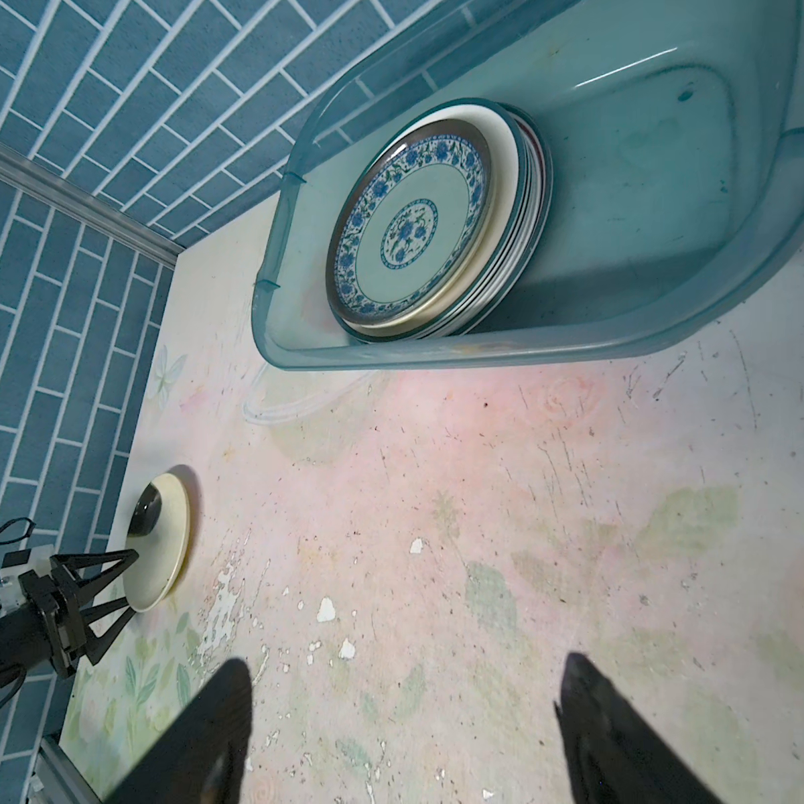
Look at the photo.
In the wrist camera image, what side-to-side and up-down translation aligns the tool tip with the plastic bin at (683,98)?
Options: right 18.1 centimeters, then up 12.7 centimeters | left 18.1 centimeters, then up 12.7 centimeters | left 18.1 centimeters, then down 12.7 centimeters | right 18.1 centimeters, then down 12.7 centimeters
right 18.1 centimeters, then up 12.7 centimeters
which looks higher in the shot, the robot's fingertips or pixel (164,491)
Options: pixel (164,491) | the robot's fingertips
pixel (164,491)
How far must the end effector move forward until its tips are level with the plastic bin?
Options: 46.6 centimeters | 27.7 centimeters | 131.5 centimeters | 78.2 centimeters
27.7 centimeters
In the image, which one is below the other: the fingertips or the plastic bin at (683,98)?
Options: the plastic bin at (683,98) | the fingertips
the fingertips
